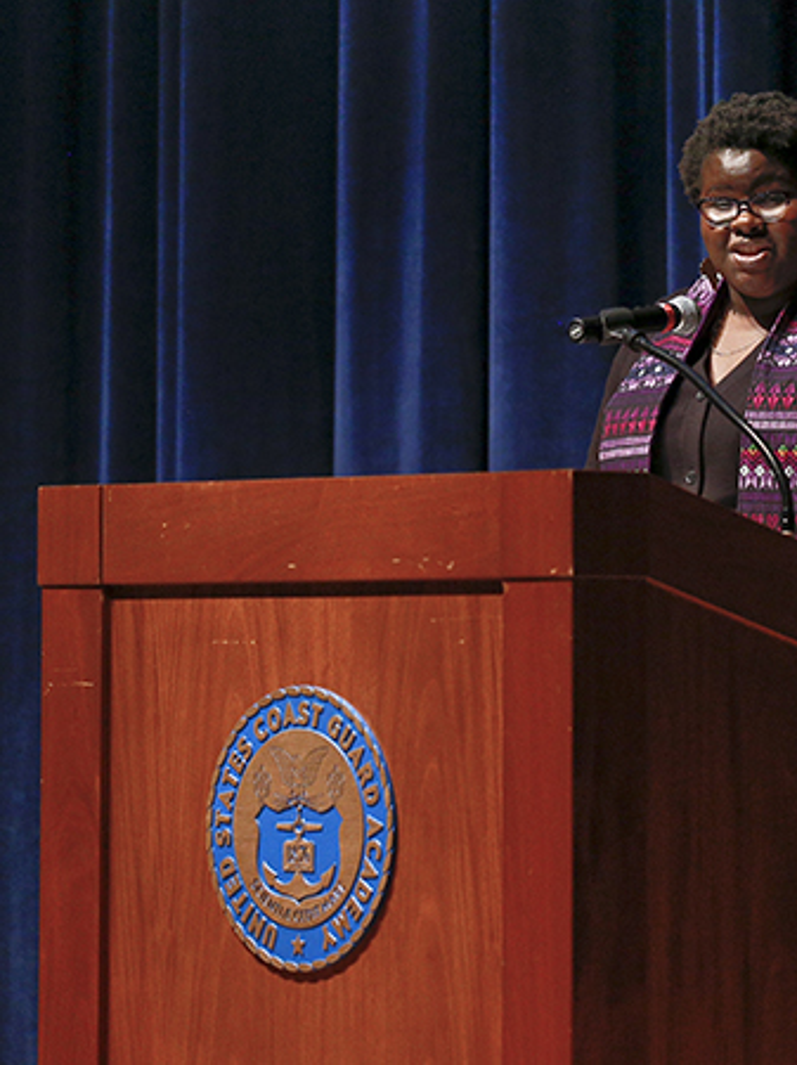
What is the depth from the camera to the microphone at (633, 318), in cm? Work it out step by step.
Edge pixels: (567, 333), (700, 310)
Actual size across the view: about 17.2 cm
Apparent size = sqrt((700 - 567)^2 + (333 - 310)^2) = 135 px
Focal length: about 5530 px
Distance from the camera = focal length * actual size / apparent size = 5530 * 17.2 / 135 = 704.6 cm
